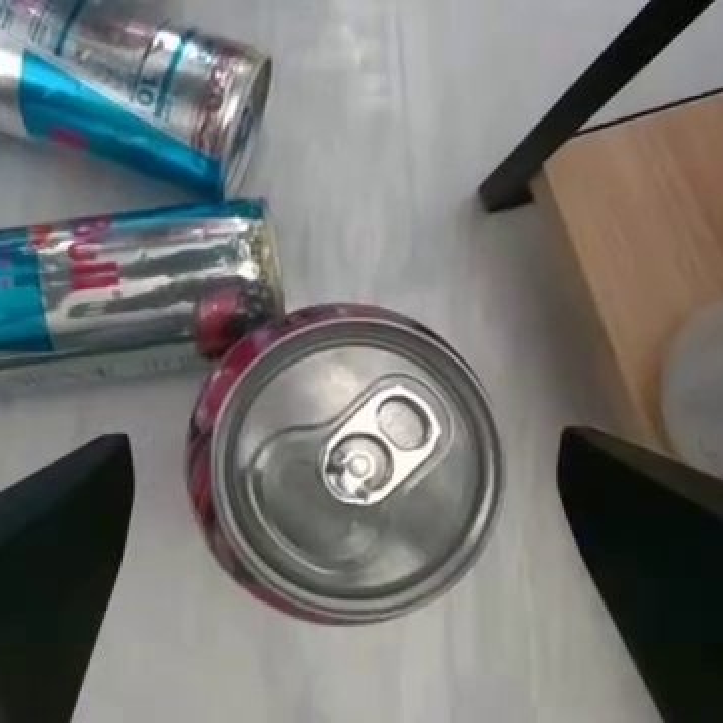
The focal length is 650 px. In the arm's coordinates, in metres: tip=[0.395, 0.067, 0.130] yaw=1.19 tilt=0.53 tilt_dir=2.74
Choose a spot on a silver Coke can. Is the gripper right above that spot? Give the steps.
Silver Coke can: at (344, 450)
Where the gripper would land: (338, 471)
Gap right in the picture: about 0.002 m
Gap up in the picture: about 0.004 m
Picture right, in the arm's axes = (cos(yaw), sin(yaw)) = (cos(1.19), sin(1.19)) = (0.372, 0.928)
Picture up, in the arm's axes = (-sin(yaw), cos(yaw)) = (-0.928, 0.372)
Move = gap right * picture right + gap up * picture up = 0.002 * (0.372, 0.928) + 0.004 * (-0.928, 0.372) = (-0.003, 0.003) m
New position = tip + move = (0.395, 0.067) + (-0.003, 0.003) = (0.392, 0.070) m
Distance to move = sqrt((-0.003)^2 + 0.003^2) = 0.004 m
Lined up (within 0.02 m)? 0.004 < 0.02, so yes
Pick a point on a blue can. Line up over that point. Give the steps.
Blue can: at (85, 77)
Where the gripper would land: (338, 471)
Gap right in the picture: about -0.069 m
Gap up in the picture: about 0.118 m
Picture right, in the arm's axes = (cos(yaw), sin(yaw)) = (cos(1.19), sin(1.19)) = (0.372, 0.928)
Picture up, in the arm's axes = (-sin(yaw), cos(yaw)) = (-0.928, 0.372)
Move = gap right * picture right + gap up * picture up = -0.069 * (0.372, 0.928) + 0.118 * (-0.928, 0.372) = (-0.135, -0.020) m
New position = tip + move = (0.395, 0.067) + (-0.135, -0.020) = (0.260, 0.047) m
Distance to move = sqrt((-0.135)^2 + (-0.020)^2) = 0.136 m
Lined up already (within 0.02 m)? 0.136 >= 0.02, so no
